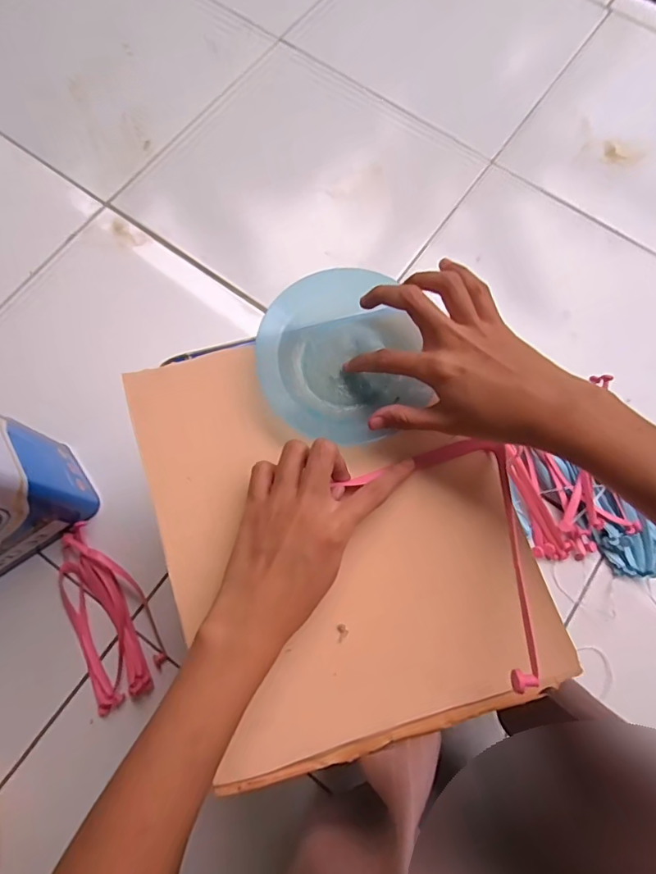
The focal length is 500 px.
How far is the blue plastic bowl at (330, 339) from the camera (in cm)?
36.1
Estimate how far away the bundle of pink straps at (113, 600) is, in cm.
54.5
